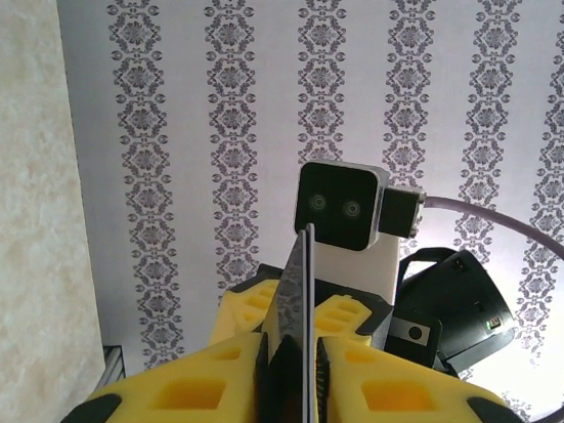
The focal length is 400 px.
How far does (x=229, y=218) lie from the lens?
648 mm

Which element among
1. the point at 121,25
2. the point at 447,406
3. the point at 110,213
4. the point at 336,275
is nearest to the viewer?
the point at 447,406

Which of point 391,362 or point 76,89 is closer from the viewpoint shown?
point 391,362

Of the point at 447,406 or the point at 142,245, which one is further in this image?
the point at 142,245

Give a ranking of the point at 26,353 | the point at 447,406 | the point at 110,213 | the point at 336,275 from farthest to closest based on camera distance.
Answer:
the point at 110,213 > the point at 26,353 > the point at 336,275 > the point at 447,406

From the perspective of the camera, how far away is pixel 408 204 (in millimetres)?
194

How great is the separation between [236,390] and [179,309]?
0.653 meters

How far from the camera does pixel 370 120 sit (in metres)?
0.623

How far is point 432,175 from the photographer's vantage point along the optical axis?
653 millimetres

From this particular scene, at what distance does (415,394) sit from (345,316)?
0.090 metres

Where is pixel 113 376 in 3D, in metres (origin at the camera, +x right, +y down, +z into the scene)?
(-0.271, 0.265, 0.652)

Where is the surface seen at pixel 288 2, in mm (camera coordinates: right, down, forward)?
(9, -299, 571)

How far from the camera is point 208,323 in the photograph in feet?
2.275

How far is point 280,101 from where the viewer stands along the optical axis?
60.7 centimetres

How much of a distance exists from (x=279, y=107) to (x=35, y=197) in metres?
0.346

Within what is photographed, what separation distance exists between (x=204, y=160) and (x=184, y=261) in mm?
170

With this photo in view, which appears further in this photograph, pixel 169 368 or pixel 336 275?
pixel 336 275

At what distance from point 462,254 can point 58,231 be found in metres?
0.441

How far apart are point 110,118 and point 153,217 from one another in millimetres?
161

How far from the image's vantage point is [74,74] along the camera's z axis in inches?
22.52

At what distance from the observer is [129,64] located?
0.577 metres

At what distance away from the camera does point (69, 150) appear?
0.513 metres

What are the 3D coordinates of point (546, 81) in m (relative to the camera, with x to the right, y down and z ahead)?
(0.423, -0.208, 0.626)
